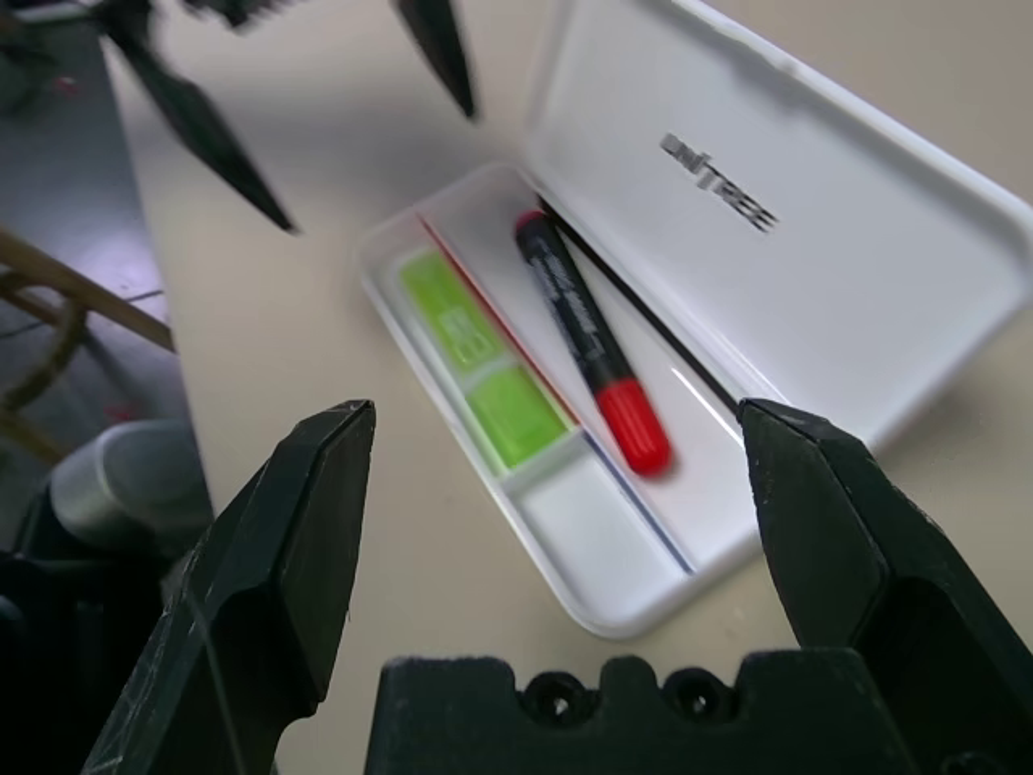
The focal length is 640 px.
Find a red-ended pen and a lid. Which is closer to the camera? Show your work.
Red-ended pen: pixel (625, 407), depth ≈ 21.7 cm
Lid: pixel (827, 259), depth ≈ 18.7 cm
Depths: 18.7 < 21.7
Closer: lid
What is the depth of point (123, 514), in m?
0.384
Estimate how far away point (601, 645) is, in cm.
19.5
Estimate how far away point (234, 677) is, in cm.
7.5
